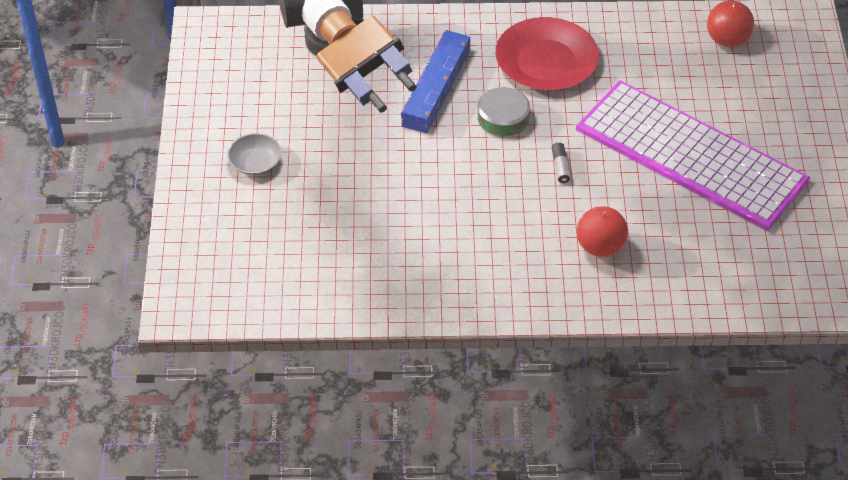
How far apart, point to point, are the plate at (547, 53) and the keyboard at (693, 154)?
A) 0.21 metres B) 0.14 metres C) 0.50 metres D) 0.33 metres
D

What's the minimum gripper opening that fits around the bowl at (254, 153)?
A) 0.08 metres B) 0.04 metres
A

For my lab report, what is the width of the plate at (547, 53)?
A) 0.32 metres B) 0.17 metres C) 0.59 metres
B

